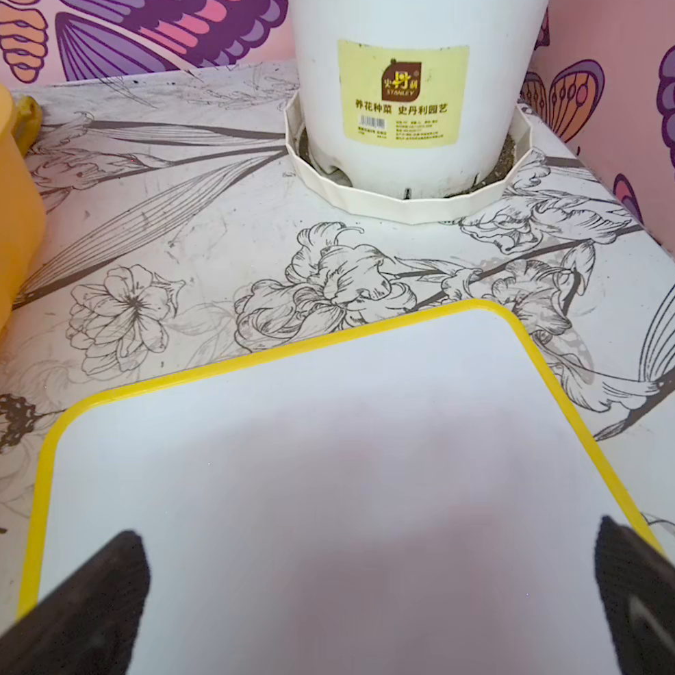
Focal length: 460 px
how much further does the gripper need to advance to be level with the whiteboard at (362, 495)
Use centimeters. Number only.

6.4

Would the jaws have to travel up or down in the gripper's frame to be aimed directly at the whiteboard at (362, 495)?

down

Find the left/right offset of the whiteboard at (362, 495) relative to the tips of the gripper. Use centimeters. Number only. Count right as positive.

-0.4

